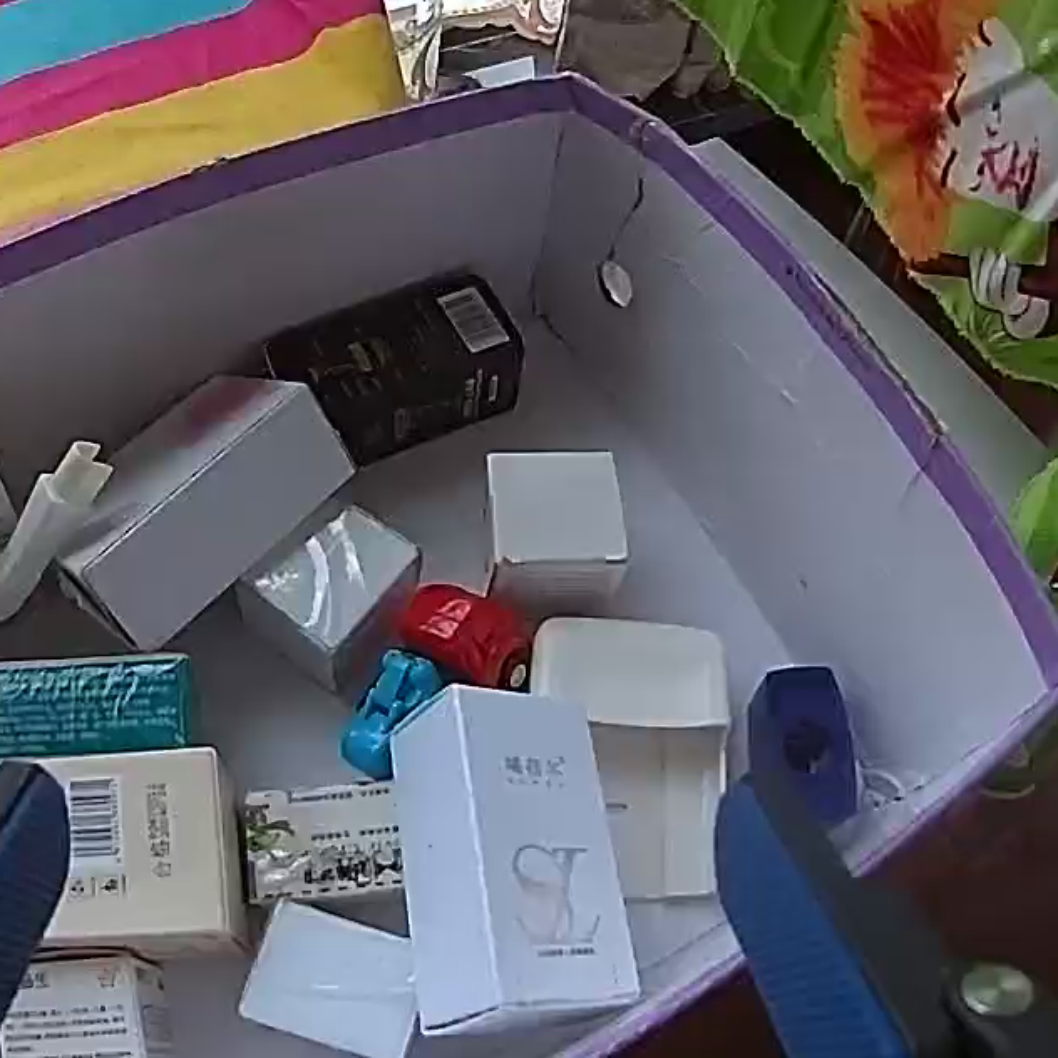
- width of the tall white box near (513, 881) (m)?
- 0.05 meters
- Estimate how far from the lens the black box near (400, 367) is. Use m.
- 0.34 meters
